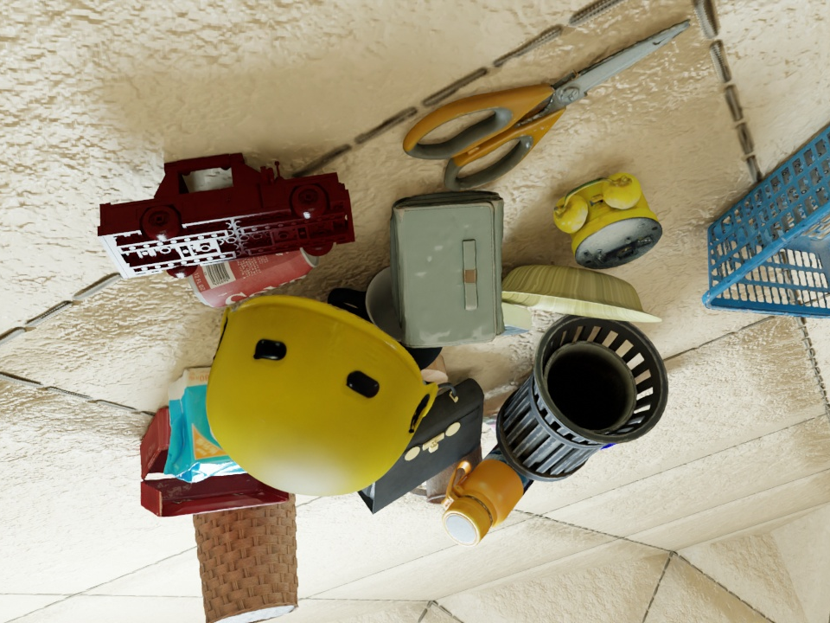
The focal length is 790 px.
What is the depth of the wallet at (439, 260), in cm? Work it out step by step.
Edge pixels: (446, 192), (446, 346)
Physical size parallel to the image plane: about 13.3 cm
Size in pixels = 346 - 192 = 154 px
Distance from the camera = focal length * physical size / size in pixels = 790 * 13.3 / 154 = 68.2 cm
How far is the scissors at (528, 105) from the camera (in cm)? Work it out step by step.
Edge pixels: (414, 125), (683, 31)
Physical size parallel to the image plane: about 20.9 cm
Size in pixels = sqrt((683 - 414)^2 + (125 - 31)^2) = 285 px
Distance from the camera = focal length * physical size / size in pixels = 790 * 20.9 / 285 = 57.9 cm
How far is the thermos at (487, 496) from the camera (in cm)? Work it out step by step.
Edge pixels: (508, 465), (446, 531)
Physical size parallel to the image plane: about 12.8 cm
Size in pixels = sqrt((508 - 446)^2 + (531 - 465)^2) = 91 px
Distance from the camera = focal length * physical size / size in pixels = 790 * 12.8 / 91 = 111.1 cm
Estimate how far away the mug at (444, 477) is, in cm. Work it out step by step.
Edge pixels: (412, 493), (480, 446)
Physical size parallel to the image plane: about 12.3 cm
Size in pixels = sqrt((480 - 412)^2 + (493 - 446)^2) = 83 px
Distance from the camera = focal length * physical size / size in pixels = 790 * 12.3 / 83 = 117.1 cm
